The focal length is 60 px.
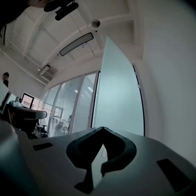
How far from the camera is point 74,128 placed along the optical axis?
1097 millimetres

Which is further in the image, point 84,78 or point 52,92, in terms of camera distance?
point 52,92

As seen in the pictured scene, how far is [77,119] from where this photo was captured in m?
1.147

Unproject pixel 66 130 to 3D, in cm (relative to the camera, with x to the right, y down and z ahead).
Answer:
(-75.4, 74.8, 116.7)

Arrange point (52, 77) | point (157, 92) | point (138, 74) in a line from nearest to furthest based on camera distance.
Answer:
1. point (157, 92)
2. point (138, 74)
3. point (52, 77)

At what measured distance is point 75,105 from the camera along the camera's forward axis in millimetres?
1297

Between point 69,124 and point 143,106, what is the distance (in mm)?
1493

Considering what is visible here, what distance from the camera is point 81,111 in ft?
3.843

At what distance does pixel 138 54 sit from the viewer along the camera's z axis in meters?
1.115

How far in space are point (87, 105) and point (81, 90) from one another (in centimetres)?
44.7

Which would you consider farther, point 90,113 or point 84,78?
point 84,78

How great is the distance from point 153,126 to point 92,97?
1.144 metres

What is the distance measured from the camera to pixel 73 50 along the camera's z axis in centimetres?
203.4

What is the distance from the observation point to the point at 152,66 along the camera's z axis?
0.660 m

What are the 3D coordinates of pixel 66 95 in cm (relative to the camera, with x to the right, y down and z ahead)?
(-90.7, -6.1, 160.1)

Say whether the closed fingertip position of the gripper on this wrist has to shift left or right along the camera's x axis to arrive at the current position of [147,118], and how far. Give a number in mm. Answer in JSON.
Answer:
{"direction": "right", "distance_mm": 680}

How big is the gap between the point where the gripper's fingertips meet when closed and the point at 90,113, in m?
0.990

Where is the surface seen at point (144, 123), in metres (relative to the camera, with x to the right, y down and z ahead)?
(0.638, 0.360, 0.613)

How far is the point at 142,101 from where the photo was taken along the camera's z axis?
740mm

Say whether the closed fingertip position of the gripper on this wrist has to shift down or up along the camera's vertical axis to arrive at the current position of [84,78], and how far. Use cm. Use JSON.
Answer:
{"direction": "up", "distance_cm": 56.9}

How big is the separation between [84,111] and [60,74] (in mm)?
2654

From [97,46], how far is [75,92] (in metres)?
1.959

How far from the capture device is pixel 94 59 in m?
1.791

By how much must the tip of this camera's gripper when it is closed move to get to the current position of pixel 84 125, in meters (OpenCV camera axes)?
(-0.276, 0.466, 0.919)

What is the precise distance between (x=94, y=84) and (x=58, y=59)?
2803 mm

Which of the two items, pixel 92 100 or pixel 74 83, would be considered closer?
pixel 92 100

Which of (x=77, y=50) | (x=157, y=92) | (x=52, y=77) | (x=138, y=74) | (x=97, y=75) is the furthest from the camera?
(x=52, y=77)
